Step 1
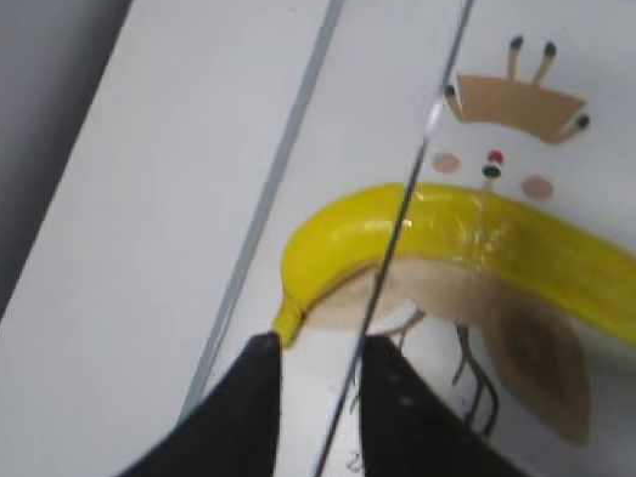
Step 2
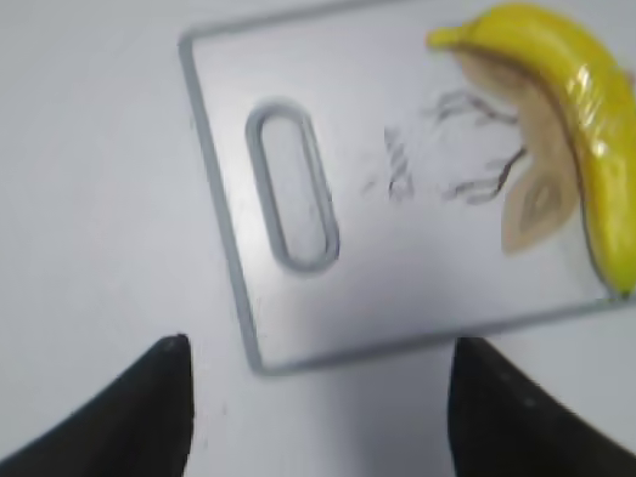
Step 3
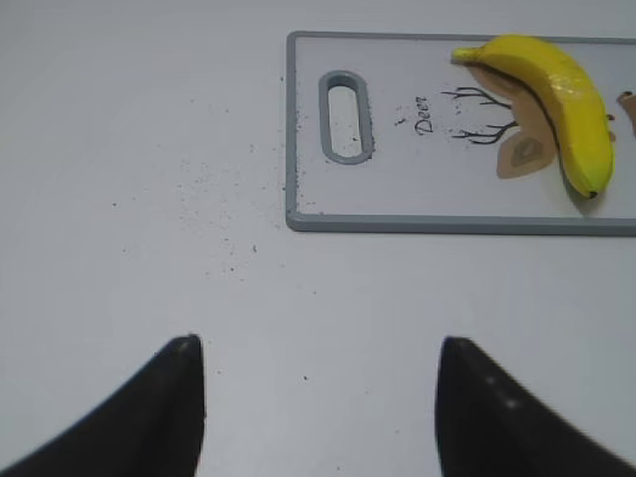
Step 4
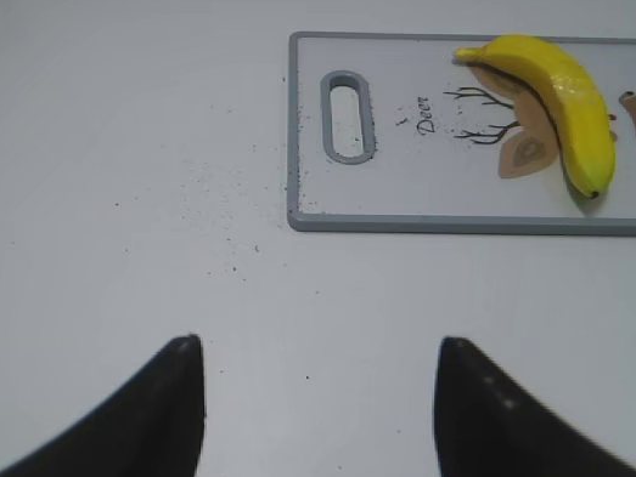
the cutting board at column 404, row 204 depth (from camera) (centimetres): 42.5
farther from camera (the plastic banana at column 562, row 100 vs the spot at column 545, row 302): plastic banana at column 562, row 100
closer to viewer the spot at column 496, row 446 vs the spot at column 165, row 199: spot at column 496, row 446
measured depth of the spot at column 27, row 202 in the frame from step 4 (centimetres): 42.2
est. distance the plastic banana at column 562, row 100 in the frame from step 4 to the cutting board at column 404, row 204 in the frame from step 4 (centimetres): 15.0
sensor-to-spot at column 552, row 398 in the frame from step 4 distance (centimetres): 34.6
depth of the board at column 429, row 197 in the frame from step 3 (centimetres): 42.9
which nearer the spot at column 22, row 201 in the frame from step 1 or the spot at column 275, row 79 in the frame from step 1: spot at column 275, row 79 in the frame from step 1
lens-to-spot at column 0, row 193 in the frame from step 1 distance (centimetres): 37.9
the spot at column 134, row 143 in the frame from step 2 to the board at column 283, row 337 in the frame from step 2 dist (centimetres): 15.1
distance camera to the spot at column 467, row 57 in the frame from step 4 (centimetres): 52.0
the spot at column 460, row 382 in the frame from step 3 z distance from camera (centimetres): 10.4
